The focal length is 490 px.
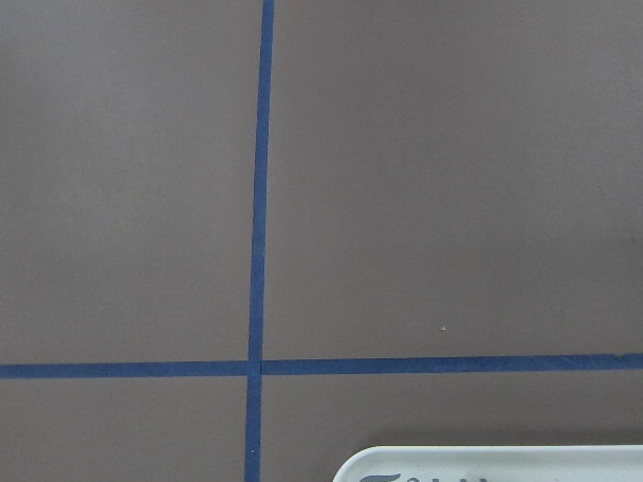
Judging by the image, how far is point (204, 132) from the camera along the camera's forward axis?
0.393 metres

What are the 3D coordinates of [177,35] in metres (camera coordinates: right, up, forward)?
(-0.124, 0.177, 0.426)

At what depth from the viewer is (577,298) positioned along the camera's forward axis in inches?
12.71

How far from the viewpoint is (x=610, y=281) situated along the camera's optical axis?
12.76 inches

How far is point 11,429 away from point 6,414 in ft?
0.036

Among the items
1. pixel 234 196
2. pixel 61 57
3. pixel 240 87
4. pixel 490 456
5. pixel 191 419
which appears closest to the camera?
pixel 490 456

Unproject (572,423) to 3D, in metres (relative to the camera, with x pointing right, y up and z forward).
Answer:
(0.155, -0.112, 0.300)

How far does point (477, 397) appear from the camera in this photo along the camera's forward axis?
12.22 inches

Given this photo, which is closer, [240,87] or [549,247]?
[549,247]

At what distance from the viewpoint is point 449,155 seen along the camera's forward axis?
36.4 centimetres

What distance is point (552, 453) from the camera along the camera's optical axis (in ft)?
0.958

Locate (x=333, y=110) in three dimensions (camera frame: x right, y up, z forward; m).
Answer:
(0.010, 0.102, 0.386)

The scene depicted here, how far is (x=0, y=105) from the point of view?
423 millimetres

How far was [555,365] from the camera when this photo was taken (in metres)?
0.312

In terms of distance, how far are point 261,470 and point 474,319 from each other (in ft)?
0.553

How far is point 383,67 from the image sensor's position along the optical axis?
394mm

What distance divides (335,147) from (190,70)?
0.144 meters

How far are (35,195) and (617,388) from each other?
44.0cm

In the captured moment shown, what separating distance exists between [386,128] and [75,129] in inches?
10.00

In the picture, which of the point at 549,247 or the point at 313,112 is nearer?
the point at 549,247

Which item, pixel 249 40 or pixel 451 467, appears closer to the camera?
pixel 451 467

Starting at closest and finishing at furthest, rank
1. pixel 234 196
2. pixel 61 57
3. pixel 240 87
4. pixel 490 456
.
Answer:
pixel 490 456
pixel 234 196
pixel 240 87
pixel 61 57

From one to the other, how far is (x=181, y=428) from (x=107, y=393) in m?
0.059
